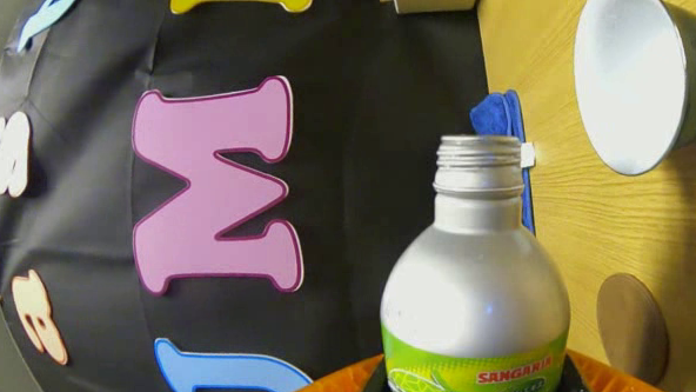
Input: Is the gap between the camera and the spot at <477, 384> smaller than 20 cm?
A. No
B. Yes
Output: B. Yes
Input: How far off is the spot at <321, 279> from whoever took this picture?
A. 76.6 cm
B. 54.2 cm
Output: B. 54.2 cm
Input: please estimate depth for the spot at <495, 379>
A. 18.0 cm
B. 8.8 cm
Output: B. 8.8 cm
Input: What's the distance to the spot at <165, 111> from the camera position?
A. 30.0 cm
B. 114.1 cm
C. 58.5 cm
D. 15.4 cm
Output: C. 58.5 cm
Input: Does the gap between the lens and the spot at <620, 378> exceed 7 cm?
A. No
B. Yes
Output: B. Yes
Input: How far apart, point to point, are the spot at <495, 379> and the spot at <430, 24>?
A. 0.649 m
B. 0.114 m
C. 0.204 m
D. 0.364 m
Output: A. 0.649 m
